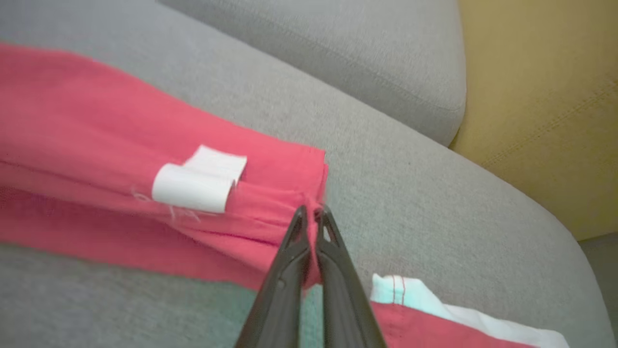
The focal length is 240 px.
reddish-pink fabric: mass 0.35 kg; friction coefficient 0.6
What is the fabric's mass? 0.35 kg
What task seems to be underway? Picking up or folding clothing
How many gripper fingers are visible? Two gripper fingers are visible.
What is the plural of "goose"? Geese
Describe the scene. A dark two-fingered gripper is at a piece of reddish-pink fabric with a white tag, lying on a grey upholstered seat. Another red piece with a white edge is at the lower right. A grey cushion and a mustard-yellow one are at the back.
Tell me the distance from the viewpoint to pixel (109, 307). 10.7 cm
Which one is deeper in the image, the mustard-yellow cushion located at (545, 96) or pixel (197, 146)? the mustard-yellow cushion located at (545, 96)
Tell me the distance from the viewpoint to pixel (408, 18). 40.7 cm
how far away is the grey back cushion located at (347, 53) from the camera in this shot 34.4 cm
